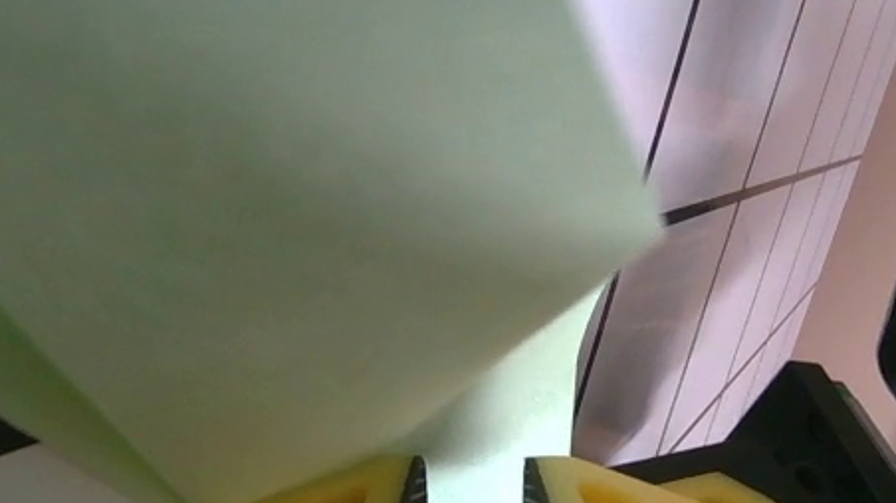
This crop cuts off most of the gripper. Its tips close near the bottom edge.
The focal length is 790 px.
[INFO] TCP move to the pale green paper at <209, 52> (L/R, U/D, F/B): 2.0 centimetres to the left, 5.7 centimetres up and 1.4 centimetres back
